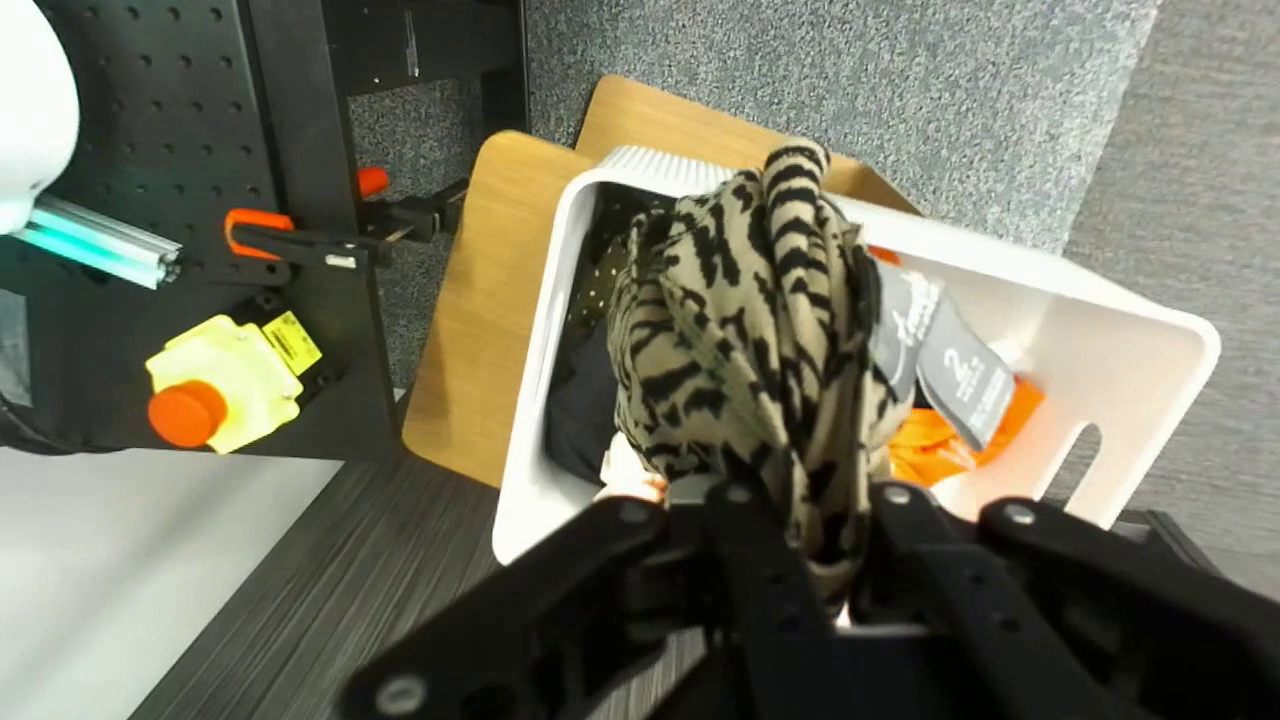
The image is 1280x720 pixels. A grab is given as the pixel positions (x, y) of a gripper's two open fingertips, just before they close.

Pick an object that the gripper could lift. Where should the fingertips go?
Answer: [[299, 278], [327, 193]]

